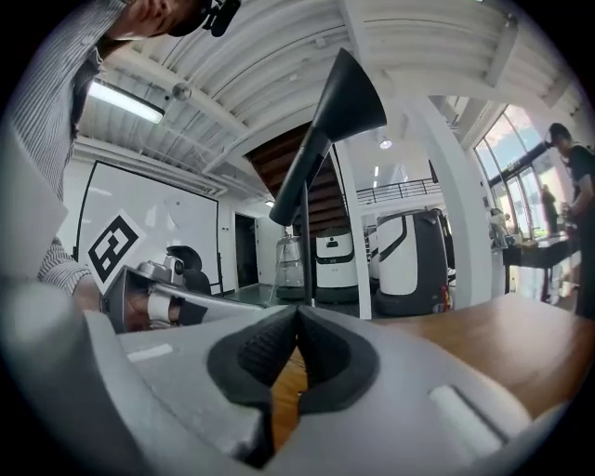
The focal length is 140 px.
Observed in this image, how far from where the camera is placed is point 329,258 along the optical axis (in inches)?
74.50

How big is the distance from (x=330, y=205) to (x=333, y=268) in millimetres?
1294

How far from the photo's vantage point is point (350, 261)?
6.054ft

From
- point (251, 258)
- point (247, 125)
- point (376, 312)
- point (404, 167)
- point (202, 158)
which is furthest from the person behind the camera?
point (404, 167)

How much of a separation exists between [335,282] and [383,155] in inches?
267.68

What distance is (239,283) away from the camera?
344.1cm

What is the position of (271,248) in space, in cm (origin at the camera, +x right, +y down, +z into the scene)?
(-75.2, 30.7, 384.7)

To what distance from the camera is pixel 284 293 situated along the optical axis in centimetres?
227.1

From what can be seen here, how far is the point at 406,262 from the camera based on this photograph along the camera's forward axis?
3.686ft

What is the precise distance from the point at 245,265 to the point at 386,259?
3.461m

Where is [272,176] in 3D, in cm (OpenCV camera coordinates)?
(-46.2, -112.7, 243.3)

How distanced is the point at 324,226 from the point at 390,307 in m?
2.100

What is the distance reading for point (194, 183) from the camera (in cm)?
229.5

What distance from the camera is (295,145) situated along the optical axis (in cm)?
188.8

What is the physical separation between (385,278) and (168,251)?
1827 mm

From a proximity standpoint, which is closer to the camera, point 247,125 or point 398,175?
point 247,125

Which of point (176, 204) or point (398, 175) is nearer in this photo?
point (176, 204)

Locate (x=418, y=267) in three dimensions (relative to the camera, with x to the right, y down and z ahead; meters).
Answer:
(1.117, 0.275, 1.054)

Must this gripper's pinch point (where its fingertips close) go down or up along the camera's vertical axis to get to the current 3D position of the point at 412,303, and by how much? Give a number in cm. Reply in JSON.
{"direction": "down", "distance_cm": 57.1}

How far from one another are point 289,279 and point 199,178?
8.057ft

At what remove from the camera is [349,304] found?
1.705 metres

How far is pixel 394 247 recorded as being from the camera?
48.07 inches

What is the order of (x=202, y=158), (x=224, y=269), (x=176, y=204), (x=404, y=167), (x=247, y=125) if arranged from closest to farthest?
(x=176, y=204) < (x=247, y=125) < (x=202, y=158) < (x=224, y=269) < (x=404, y=167)

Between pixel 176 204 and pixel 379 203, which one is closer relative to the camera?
pixel 176 204

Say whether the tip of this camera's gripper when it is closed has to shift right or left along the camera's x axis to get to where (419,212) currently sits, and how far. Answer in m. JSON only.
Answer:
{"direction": "right", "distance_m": 1.182}

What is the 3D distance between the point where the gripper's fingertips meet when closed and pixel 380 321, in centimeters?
59.8

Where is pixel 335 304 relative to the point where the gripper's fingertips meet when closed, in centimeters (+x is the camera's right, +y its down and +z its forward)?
(51.3, 86.2, 168.0)
